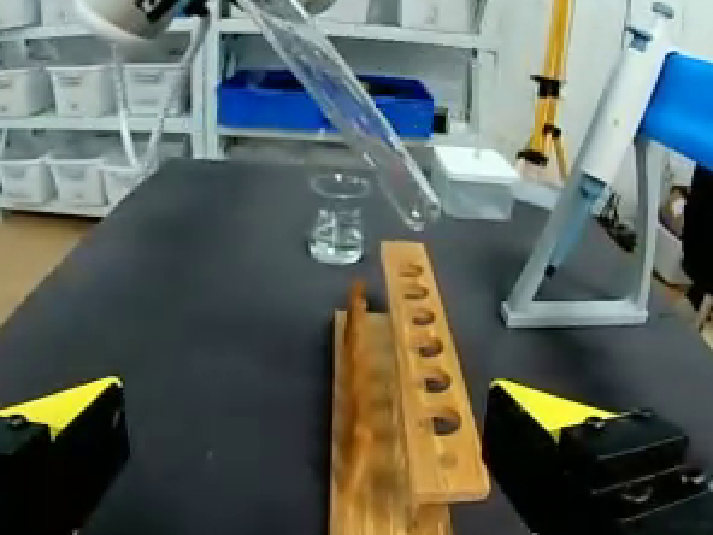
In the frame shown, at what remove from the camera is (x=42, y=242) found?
1.986 metres

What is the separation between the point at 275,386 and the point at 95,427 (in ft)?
0.950

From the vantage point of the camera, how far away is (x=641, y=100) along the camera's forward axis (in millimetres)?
318

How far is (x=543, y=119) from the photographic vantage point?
1821 millimetres

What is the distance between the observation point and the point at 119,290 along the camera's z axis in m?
0.465

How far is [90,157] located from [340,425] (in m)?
2.177

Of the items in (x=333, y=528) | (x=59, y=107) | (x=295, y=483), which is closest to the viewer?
(x=333, y=528)

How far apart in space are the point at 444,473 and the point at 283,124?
181.9 cm

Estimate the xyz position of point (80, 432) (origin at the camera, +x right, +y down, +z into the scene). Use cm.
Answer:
(-5.2, 3.3, 8.4)

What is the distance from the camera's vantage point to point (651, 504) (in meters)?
0.064

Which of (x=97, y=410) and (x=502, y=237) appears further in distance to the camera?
(x=502, y=237)

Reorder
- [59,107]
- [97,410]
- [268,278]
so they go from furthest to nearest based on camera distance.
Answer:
[59,107] > [268,278] > [97,410]

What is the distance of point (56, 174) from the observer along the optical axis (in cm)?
198.6

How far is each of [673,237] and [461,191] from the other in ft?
6.392

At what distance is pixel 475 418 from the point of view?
359 millimetres

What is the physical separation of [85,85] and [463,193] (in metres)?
1.843

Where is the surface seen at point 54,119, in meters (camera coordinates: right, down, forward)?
(-1.318, -0.626, 1.872)

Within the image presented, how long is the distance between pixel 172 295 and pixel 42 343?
13.6 cm

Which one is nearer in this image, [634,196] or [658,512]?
[658,512]

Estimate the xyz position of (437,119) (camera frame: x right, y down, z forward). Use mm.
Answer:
(341, -605, 2025)

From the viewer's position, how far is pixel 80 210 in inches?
81.94

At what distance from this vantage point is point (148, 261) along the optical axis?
0.518 meters

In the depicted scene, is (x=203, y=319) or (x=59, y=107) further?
(x=59, y=107)
